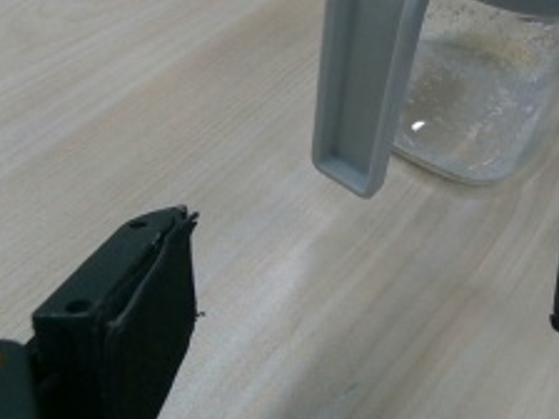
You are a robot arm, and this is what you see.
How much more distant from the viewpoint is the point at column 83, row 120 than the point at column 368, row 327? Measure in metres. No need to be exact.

0.05m.

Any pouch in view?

No.

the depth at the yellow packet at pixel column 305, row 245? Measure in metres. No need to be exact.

Yellow packet not found.

